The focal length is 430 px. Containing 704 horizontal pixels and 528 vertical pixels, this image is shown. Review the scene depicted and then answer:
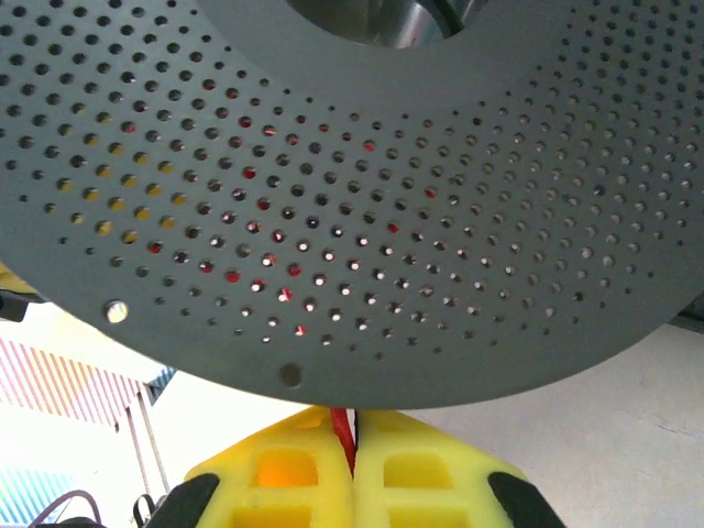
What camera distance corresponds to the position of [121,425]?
0.652 metres

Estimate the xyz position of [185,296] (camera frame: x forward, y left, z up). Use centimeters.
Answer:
(7.2, 2.7, -0.5)

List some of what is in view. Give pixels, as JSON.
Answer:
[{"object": "red cable", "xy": [343, 421]}]

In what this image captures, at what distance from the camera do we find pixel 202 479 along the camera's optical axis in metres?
0.063

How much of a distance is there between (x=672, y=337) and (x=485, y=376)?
25.8cm

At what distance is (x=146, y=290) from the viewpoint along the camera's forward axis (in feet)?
0.237

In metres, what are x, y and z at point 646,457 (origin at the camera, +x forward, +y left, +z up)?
(0.242, -0.169, -0.108)

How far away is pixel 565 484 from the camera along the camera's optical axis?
0.260 metres

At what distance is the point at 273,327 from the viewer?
7.1cm

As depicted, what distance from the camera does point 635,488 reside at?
23.9 centimetres

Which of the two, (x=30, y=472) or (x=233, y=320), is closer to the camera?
(x=233, y=320)

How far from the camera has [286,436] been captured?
0.248 ft

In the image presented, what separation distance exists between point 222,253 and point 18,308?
0.455 feet

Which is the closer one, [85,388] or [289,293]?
[289,293]

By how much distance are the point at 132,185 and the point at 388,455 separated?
0.065 metres

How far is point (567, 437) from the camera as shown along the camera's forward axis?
10.69 inches
